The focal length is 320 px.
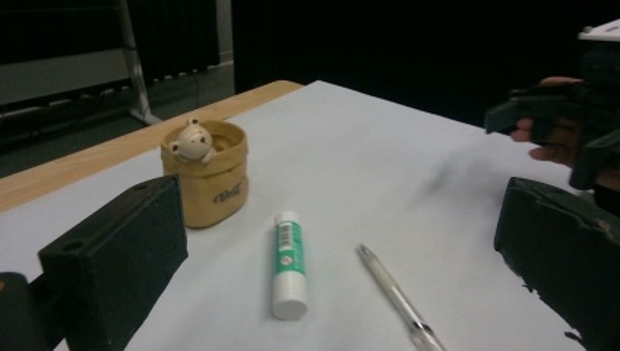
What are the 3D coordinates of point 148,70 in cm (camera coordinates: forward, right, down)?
(213.7, -108.6, -70.7)

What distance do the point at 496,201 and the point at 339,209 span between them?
19.8 centimetres

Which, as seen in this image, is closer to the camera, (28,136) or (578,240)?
(578,240)

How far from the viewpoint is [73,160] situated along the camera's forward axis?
1.341 ft

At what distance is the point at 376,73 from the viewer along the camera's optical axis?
1.232 meters

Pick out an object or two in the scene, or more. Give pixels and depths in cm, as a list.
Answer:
- pen (398, 300): 25.0 cm

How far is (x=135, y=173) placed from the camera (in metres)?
0.365

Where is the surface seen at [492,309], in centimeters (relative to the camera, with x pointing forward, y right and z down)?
(25.5, 14.9, 10.9)

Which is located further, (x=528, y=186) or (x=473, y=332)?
(x=473, y=332)

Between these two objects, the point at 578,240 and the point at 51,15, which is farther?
the point at 51,15

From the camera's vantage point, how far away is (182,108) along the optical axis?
6.305 feet

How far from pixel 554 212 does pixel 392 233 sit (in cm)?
25.6

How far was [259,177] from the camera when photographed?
0.379m

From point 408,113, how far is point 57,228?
1.765 feet

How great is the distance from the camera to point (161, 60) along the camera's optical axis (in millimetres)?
2183

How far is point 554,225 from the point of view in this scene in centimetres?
6.9

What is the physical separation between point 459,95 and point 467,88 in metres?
0.032

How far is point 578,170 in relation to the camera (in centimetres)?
27.1
